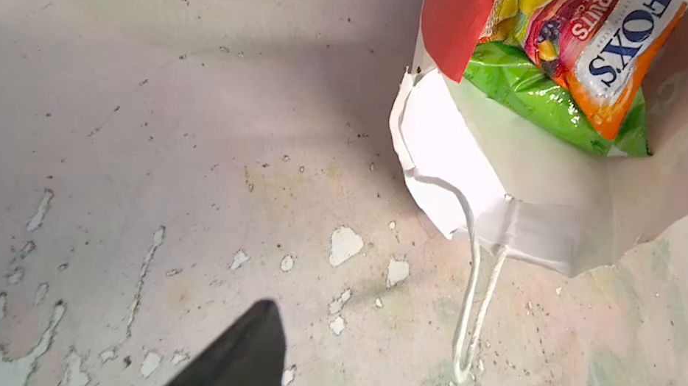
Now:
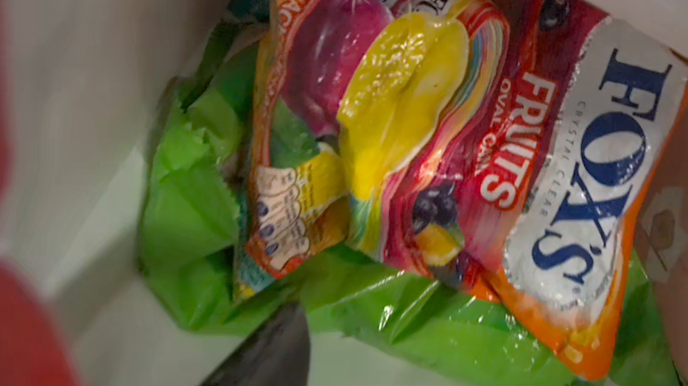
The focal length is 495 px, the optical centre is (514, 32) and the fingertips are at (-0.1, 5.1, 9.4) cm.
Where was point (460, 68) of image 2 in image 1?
out of view
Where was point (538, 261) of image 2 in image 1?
[591, 70]
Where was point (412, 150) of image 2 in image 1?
[547, 1]
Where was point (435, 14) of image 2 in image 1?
out of view
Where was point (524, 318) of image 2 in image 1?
[578, 97]
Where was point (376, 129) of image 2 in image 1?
out of view
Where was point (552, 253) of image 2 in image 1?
[598, 67]
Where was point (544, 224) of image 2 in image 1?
[597, 52]
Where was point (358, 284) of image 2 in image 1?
[507, 61]
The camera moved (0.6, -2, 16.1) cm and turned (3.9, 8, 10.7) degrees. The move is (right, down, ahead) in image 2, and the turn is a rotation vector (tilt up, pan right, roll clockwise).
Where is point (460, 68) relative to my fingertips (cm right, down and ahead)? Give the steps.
Same point in image 1: out of view, so can't triangulate
Depth by eye ≈ 13.4 cm
Right of the camera = (x - centre x) × depth / focal length = (460 - 514) × 13.4 / 495 = -1.5 cm
Down from the camera = (y - centre y) × depth / focal length = (68 - 32) × 13.4 / 495 = 1.0 cm
Offset = (right, down, depth) - fingertips = (-1.5, 1.0, 13.4) - (-0.1, 5.1, 9.4) = (-1.4, -4.1, 4.0) cm
If I closed now, would that point be between the fingertips? no
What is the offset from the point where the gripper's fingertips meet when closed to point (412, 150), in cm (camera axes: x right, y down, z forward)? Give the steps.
Same point in image 1: (547, 1)
Lens distortion: small, but non-square pixels can throw off triangulation
Depth by eye ≈ 13.6 cm
Right of the camera ≈ -2.8 cm
Down from the camera ≈ 3.0 cm
Offset = (right, down, depth) - fingertips = (-2.8, 3.0, 13.6) - (-0.1, 5.1, 9.4) = (-2.7, -2.1, 4.2) cm
If I closed now, would that point be between the fingertips? no
